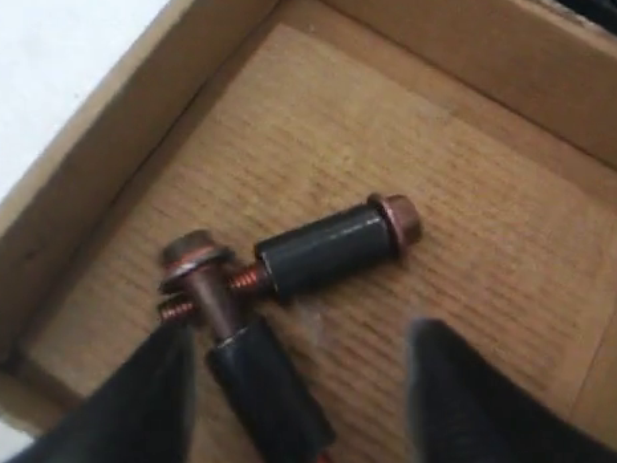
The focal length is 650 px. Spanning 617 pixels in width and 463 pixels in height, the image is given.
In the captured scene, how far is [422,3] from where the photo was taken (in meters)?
0.194

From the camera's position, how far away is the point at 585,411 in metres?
0.178

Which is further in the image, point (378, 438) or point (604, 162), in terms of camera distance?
point (604, 162)

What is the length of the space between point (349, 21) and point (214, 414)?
130 mm

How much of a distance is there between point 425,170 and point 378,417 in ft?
0.243

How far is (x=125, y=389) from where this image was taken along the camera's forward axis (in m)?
0.093

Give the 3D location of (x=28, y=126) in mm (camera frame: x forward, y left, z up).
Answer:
(190, 83, 31)

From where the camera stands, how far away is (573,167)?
0.207 metres

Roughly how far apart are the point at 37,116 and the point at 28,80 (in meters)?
0.013

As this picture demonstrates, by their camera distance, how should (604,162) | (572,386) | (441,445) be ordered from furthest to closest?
(604,162) > (572,386) > (441,445)

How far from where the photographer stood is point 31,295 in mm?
162

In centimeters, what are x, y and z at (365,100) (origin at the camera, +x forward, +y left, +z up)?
(20.6, -1.8, 4.2)

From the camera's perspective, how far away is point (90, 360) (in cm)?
17.1

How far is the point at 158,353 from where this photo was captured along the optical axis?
10.3 centimetres

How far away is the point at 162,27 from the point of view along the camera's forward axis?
0.526 ft

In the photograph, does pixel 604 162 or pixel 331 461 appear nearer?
pixel 331 461

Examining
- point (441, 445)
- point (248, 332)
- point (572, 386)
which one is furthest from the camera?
point (572, 386)

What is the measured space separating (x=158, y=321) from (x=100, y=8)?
103mm

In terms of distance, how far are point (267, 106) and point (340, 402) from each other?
0.295 ft

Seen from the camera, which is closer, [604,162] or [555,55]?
[555,55]

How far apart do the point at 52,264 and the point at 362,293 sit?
0.083 meters

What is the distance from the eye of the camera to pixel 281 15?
0.211 m

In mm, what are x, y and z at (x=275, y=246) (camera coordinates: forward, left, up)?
(173, 9, -4)
